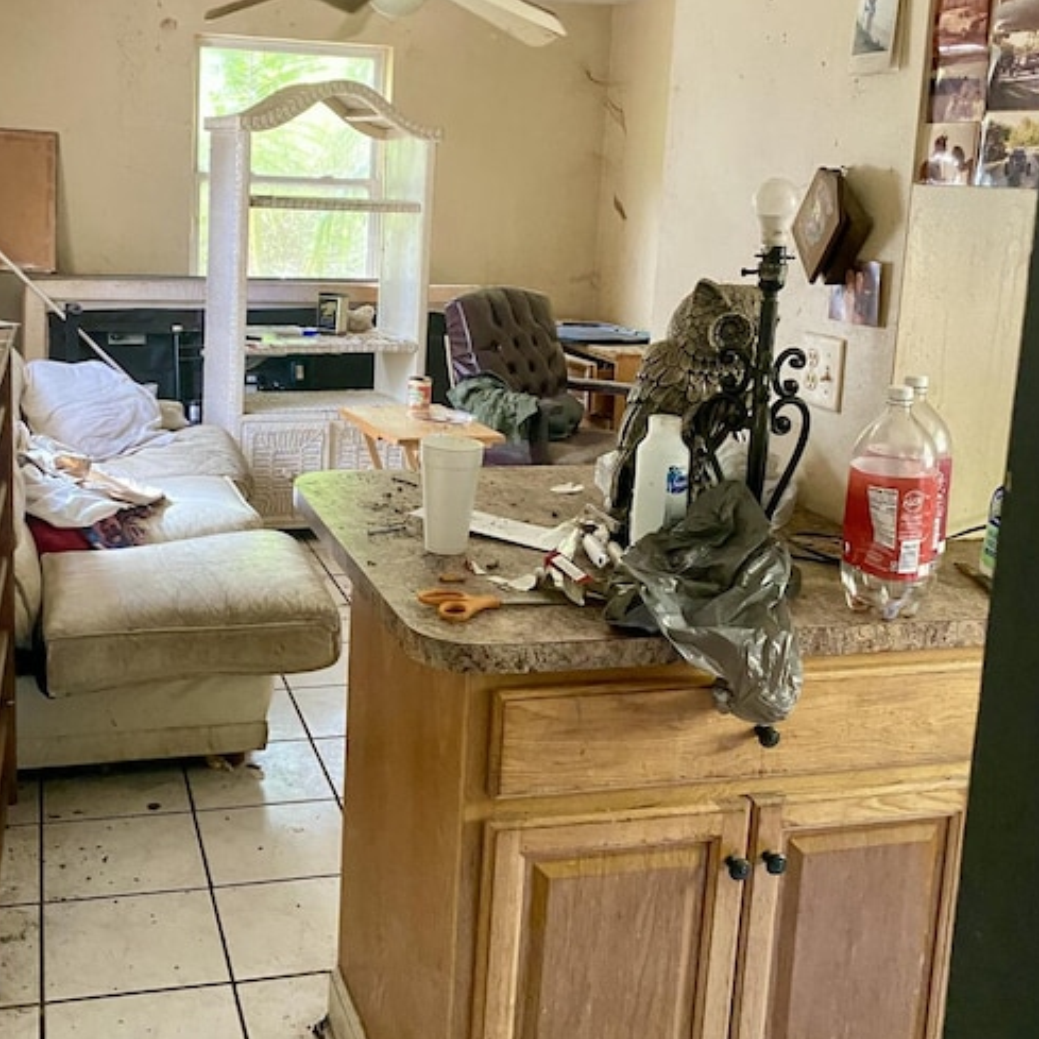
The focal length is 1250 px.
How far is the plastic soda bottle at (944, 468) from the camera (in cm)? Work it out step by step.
Edge pixels: (913, 377), (944, 553)
Physical size: about 24.3 cm
Size in pixels = sqrt((944 - 913)^2 + (553 - 377)^2) = 179 px
Depth = focal length * physical size / size in pixels = 1250 * 24.3 / 179 = 169.7 cm
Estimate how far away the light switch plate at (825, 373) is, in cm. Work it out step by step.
Edge pixels: (824, 334), (818, 410)
Physical size: about 12.6 cm
Size in pixels = sqrt((824 - 818)^2 + (410 - 334)^2) = 76 px
Depth = focal length * physical size / size in pixels = 1250 * 12.6 / 76 = 207.2 cm
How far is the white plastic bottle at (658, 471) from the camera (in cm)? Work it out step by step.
Edge pixels: (667, 414), (655, 533)
Physical size: about 15.8 cm
Size in pixels = sqrt((667 - 655)^2 + (533 - 414)^2) = 120 px
Depth = focal length * physical size / size in pixels = 1250 * 15.8 / 120 = 164.6 cm
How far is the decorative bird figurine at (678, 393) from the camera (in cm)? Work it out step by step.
Edge pixels: (757, 290), (608, 507)
Physical size: about 36.2 cm
Size in pixels = sqrt((757 - 608)^2 + (507 - 290)^2) = 263 px
Depth = focal length * physical size / size in pixels = 1250 * 36.2 / 263 = 172.1 cm
